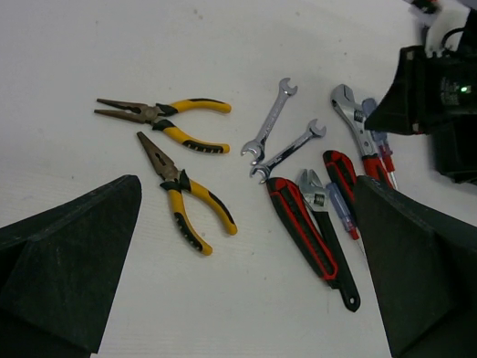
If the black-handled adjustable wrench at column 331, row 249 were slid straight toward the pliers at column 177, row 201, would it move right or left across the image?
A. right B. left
B.
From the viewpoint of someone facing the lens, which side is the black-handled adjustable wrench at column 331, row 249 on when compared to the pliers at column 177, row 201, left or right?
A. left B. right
A.
